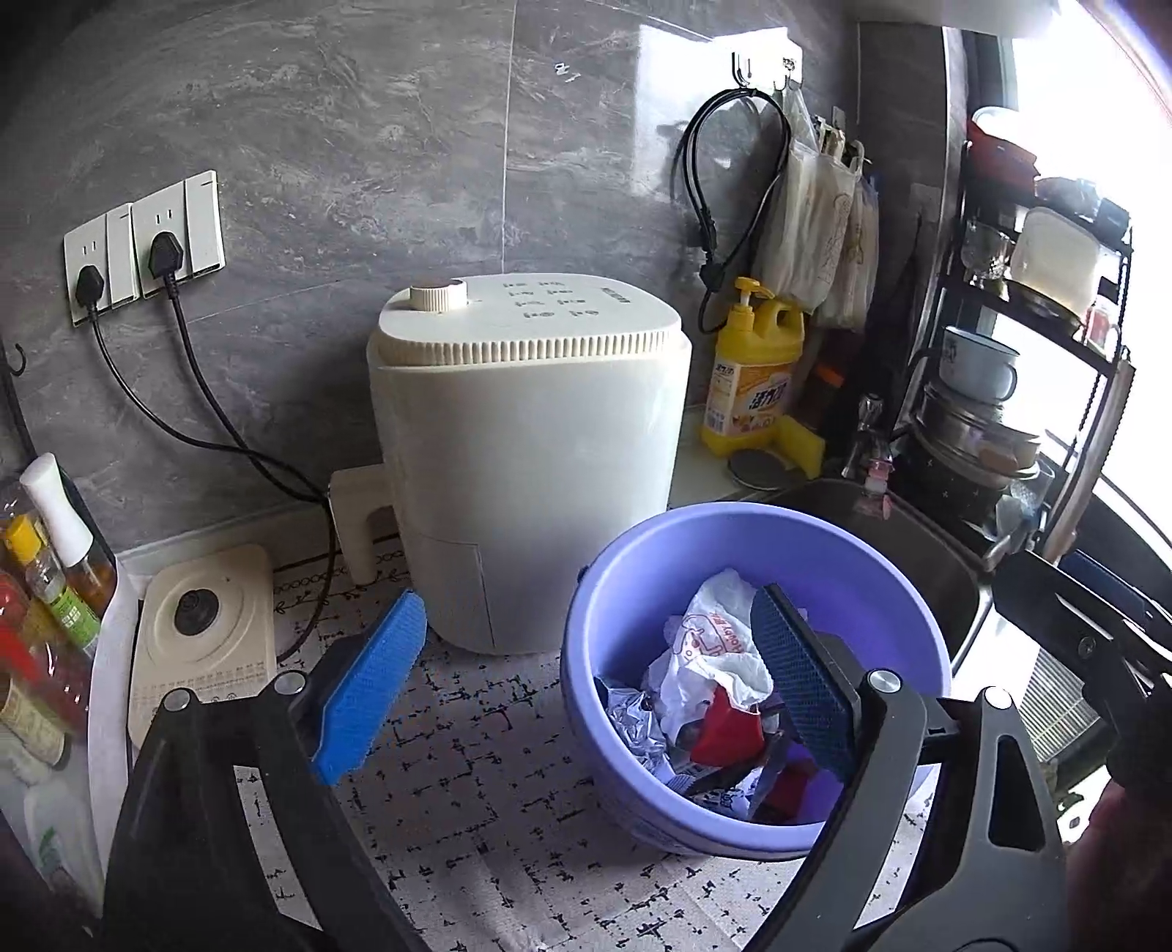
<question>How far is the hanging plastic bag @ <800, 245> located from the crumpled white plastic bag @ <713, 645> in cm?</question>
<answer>Approximately 49.2cm</answer>
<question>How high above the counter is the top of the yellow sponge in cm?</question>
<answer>Approximately 4.6cm</answer>
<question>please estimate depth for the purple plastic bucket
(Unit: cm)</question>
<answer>Approximately 23.2cm</answer>
